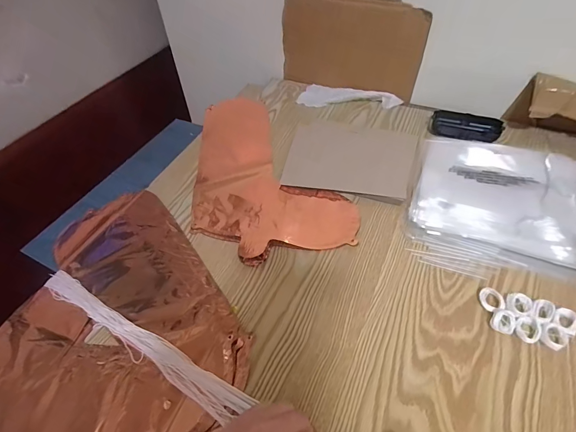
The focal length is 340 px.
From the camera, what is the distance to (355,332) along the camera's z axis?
396mm

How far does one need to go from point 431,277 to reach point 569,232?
0.194 meters

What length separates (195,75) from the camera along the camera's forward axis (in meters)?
1.040

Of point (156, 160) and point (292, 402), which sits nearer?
point (292, 402)

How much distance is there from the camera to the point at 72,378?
366 mm

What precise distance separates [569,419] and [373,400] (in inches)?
6.99

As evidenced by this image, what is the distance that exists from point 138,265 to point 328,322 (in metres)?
0.267

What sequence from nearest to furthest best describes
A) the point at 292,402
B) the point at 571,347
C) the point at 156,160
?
the point at 292,402 → the point at 571,347 → the point at 156,160

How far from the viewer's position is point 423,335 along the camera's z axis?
0.391 metres

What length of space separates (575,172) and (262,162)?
1.563ft

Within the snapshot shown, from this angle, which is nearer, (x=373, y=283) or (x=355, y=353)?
(x=355, y=353)

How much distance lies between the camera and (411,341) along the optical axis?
38.7 cm

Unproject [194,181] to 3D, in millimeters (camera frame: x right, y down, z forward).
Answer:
(-163, -59, 577)

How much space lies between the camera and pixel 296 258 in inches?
18.36

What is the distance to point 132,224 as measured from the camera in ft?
1.678

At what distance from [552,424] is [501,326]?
0.092 metres

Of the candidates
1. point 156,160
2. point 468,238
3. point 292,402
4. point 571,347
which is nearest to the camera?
point 292,402

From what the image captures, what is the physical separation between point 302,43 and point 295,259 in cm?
45.3

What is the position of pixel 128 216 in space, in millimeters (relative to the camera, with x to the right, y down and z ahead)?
(-256, 0, 525)

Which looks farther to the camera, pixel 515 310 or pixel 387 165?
pixel 387 165

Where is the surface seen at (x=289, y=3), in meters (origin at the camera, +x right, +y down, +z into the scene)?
(0.001, -0.413, 0.663)

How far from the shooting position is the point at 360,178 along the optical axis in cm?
56.7

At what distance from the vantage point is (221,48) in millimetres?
1074
